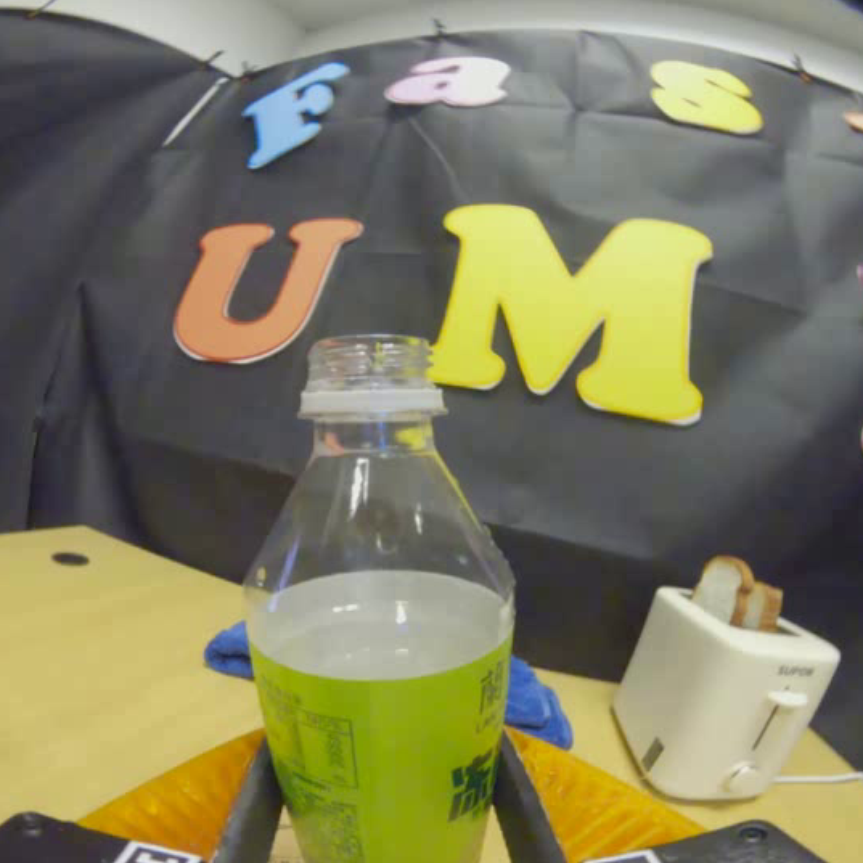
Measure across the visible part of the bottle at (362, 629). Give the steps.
Physical size ≈ 5.5 cm
Edge pixels: (250, 635), (512, 623)
Size in pixels = sqrt((512 - 250)^2 + (635 - 623)^2) = 262 px
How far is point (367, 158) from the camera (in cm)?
73.6
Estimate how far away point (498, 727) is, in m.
0.110
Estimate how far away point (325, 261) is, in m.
0.732
